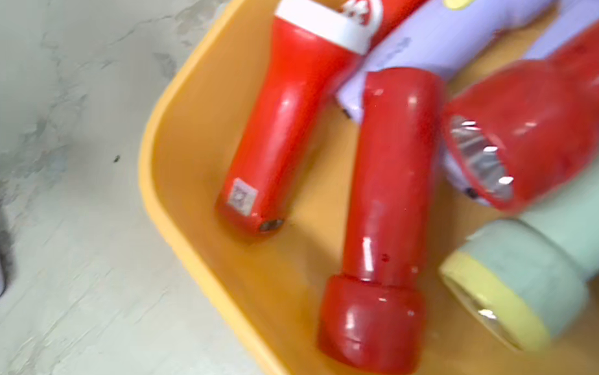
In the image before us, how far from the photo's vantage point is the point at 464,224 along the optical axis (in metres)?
0.23

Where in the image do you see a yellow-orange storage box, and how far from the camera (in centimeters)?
(192,149), 24.7 centimeters

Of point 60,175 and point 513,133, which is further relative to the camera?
point 60,175

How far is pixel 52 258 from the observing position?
0.33 m

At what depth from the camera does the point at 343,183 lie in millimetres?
258

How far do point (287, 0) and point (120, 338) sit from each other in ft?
0.72

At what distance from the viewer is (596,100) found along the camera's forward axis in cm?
16.0

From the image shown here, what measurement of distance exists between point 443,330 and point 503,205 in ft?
0.24

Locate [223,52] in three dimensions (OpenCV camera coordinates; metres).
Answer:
(-0.042, -0.069, 0.239)

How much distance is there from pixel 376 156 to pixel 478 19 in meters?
0.08

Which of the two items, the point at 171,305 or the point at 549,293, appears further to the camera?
the point at 171,305

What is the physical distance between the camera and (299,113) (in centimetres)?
22.5

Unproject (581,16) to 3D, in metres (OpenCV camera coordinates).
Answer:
(0.120, -0.068, 0.199)

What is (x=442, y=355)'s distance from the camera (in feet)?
0.69

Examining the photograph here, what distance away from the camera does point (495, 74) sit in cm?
16.9

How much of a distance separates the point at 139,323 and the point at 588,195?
0.25 meters

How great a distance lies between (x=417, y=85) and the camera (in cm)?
19.2
